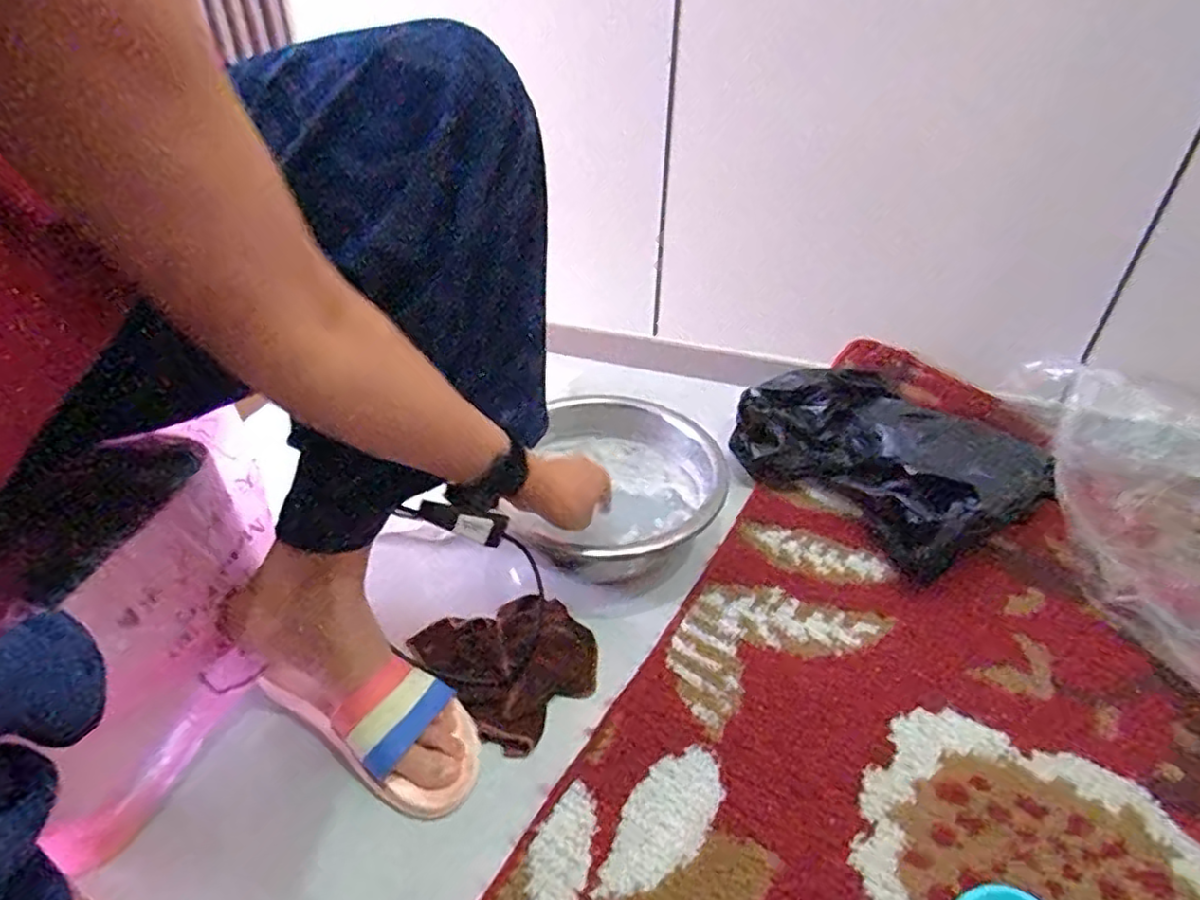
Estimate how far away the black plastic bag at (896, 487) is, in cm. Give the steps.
Edge pixels: (742, 393), (1023, 518)
True size ≈ 39.7 cm
Size in pixels = √((1023 - 742)² + (518 - 393)²) = 308 px
Focal length ≈ 660 px
Depth = focal length × true size / size in pixels = 660 × 39.7 / 308 = 85.1 cm
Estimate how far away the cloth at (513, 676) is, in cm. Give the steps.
Edge pixels: (419, 631), (530, 753)
True size ≈ 16.4 cm
Size in pixels = √((530 - 419)² + (753 - 631)²) = 165 px
Depth = focal length × true size / size in pixels = 660 × 16.4 / 165 = 65.6 cm
